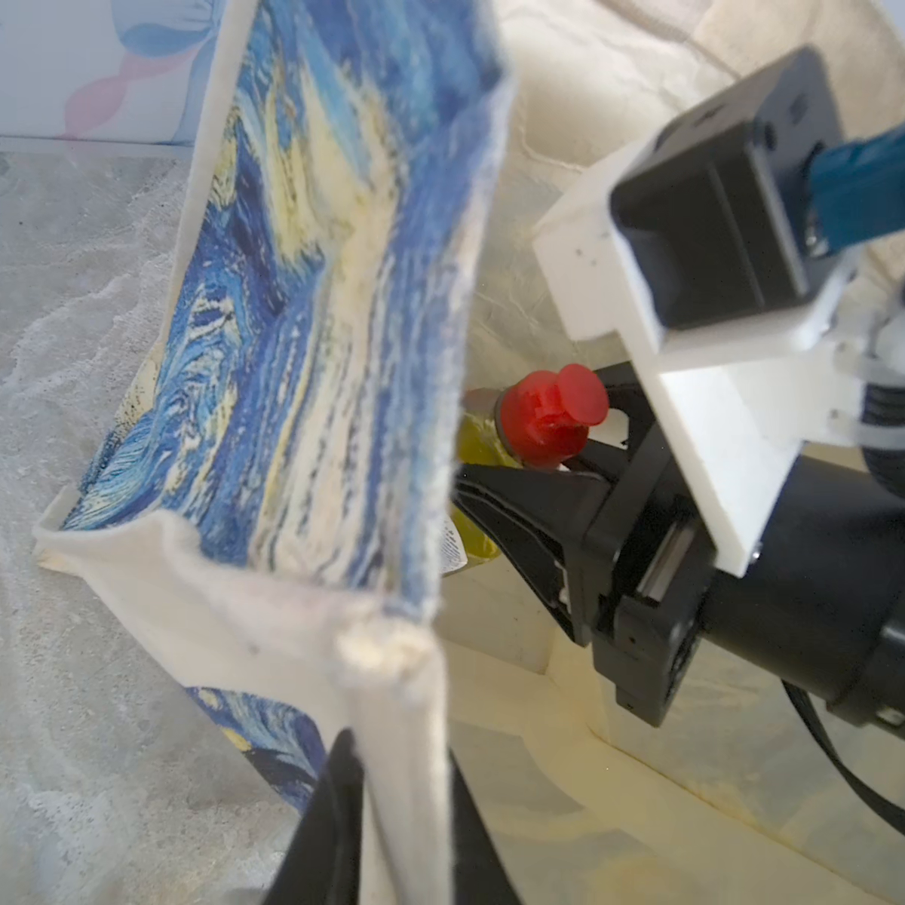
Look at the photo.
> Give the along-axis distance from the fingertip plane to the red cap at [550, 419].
0.097 meters
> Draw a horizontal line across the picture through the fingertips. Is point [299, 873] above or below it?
below
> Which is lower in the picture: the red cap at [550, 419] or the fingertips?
the fingertips
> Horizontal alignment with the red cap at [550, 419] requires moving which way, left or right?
right
